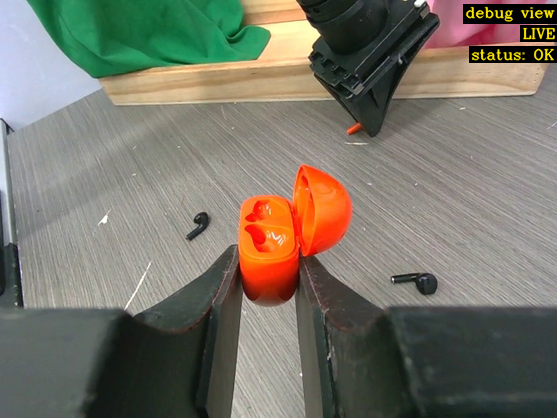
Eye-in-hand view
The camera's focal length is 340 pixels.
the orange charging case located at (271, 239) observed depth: 4.7 inches
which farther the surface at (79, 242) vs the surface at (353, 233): The surface at (79, 242)
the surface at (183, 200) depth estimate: 14.7 inches
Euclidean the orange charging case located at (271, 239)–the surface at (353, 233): 7.7 inches
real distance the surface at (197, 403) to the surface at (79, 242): 13.9 inches
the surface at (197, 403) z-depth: 2.8 inches
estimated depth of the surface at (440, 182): 12.4 inches
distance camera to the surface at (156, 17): 19.4 inches
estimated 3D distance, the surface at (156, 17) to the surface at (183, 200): 12.0 inches
